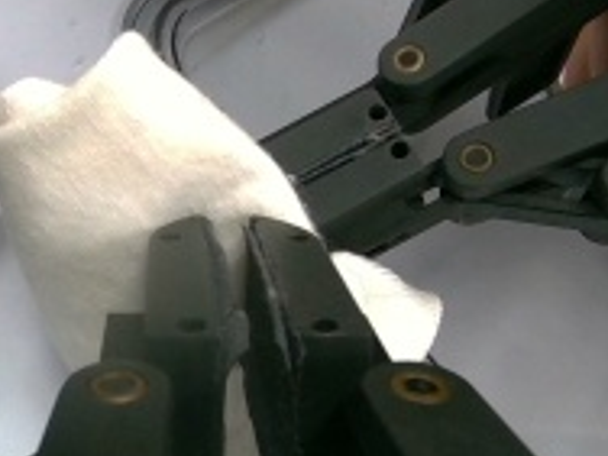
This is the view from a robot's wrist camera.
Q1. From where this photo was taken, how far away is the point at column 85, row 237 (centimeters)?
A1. 8.7 centimetres.

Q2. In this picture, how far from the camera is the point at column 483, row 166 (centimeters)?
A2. 11.9 centimetres.

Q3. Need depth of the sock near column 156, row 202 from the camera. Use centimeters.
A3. 8.9 centimetres.

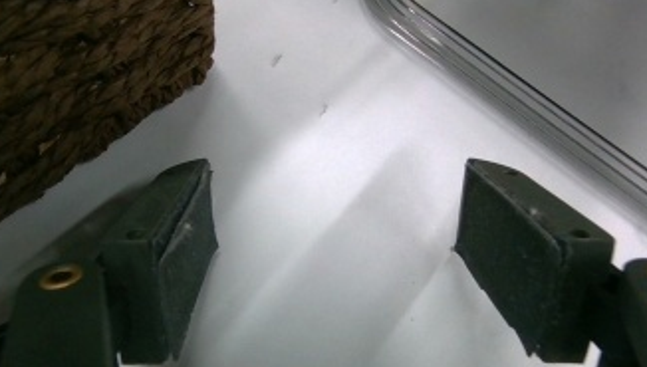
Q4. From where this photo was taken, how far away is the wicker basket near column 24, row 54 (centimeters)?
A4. 7.3 centimetres.

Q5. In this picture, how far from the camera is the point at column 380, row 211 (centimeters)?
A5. 11.6 centimetres.

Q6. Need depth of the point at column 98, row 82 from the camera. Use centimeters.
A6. 9.0 centimetres.

